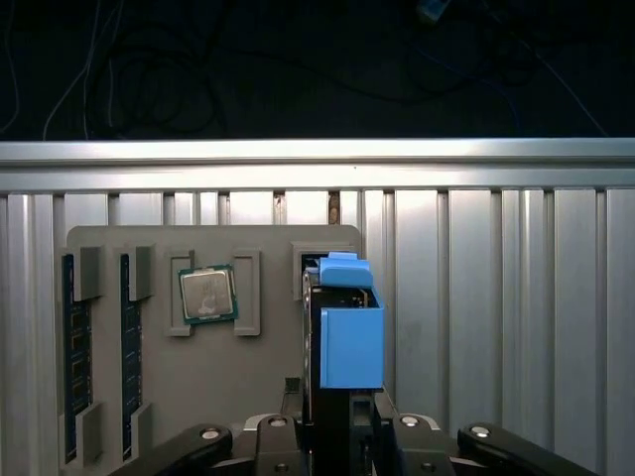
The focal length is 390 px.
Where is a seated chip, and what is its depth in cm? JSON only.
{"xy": [208, 297], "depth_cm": 26.4}
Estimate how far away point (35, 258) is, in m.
0.28
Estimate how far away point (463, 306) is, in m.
0.29
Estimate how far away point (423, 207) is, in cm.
28.7
